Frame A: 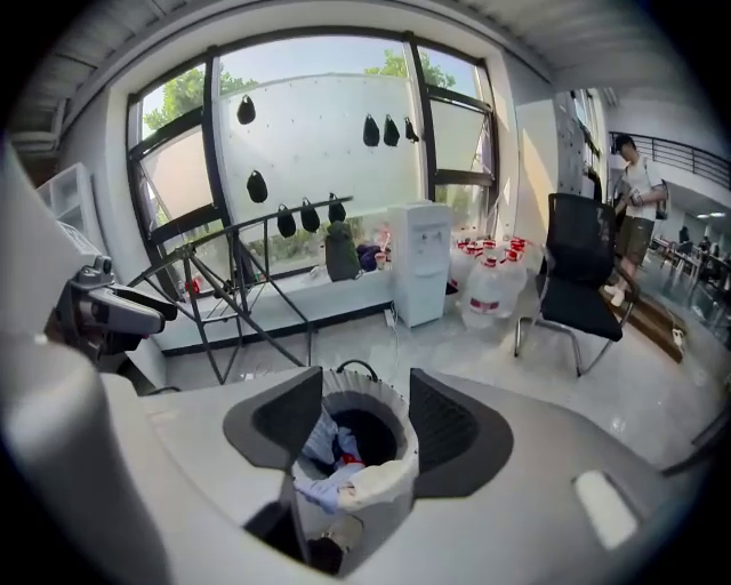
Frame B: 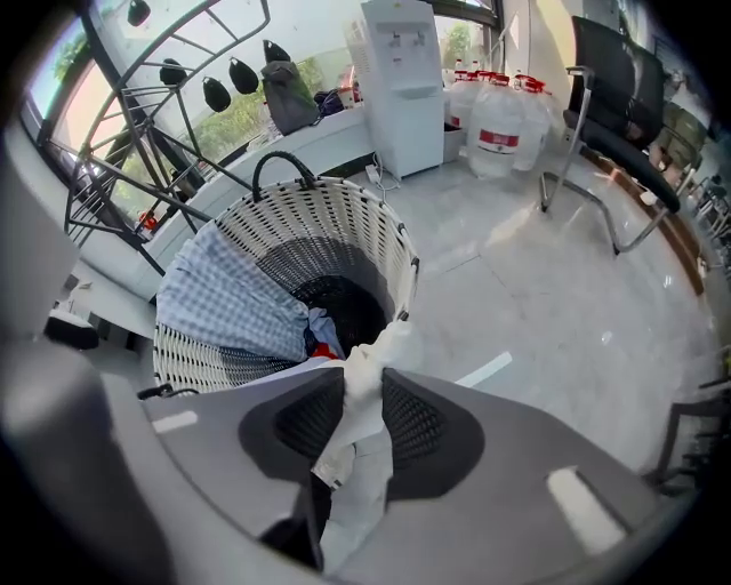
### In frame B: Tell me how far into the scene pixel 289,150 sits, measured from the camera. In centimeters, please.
74.1

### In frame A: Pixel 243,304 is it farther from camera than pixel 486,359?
No

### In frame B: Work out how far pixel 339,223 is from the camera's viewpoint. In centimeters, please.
29.2

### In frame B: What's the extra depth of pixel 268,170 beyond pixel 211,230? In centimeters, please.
52.0

